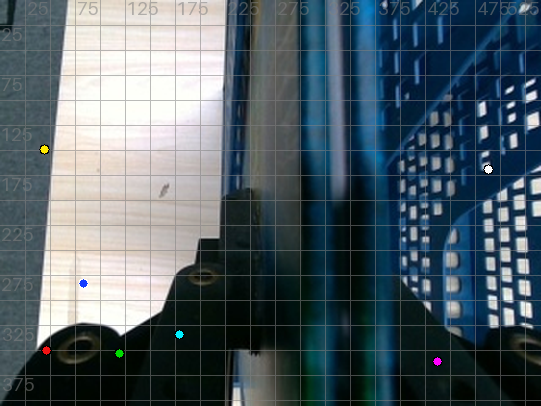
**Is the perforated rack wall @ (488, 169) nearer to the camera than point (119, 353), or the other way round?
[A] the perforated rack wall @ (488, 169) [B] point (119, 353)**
[B]

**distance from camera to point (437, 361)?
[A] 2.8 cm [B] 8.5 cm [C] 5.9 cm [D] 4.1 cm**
[C]

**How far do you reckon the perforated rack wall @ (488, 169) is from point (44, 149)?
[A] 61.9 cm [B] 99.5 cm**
[B]

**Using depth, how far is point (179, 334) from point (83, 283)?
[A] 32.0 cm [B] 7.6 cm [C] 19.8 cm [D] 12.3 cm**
[A]

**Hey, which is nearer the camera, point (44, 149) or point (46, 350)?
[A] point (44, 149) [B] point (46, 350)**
[B]

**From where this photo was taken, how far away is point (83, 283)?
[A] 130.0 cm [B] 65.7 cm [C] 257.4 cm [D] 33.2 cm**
[D]

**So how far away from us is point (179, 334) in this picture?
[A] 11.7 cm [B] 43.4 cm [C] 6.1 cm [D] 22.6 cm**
[C]

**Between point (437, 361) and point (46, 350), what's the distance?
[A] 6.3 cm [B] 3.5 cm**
[A]

